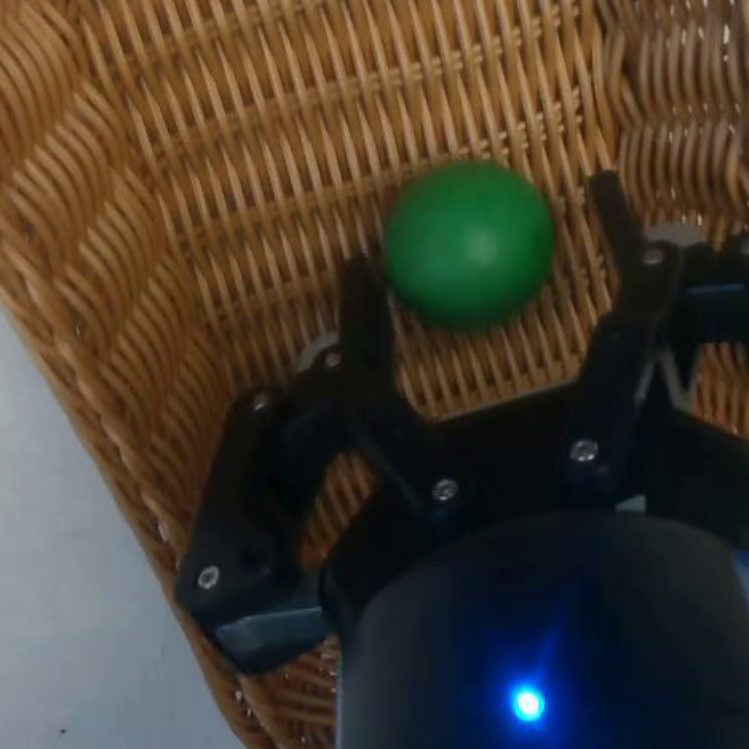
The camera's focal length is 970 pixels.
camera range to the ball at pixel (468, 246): 24 centimeters.
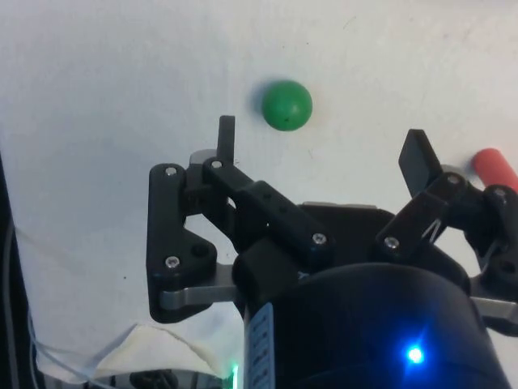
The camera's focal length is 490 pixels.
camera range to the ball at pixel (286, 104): 41 centimeters.
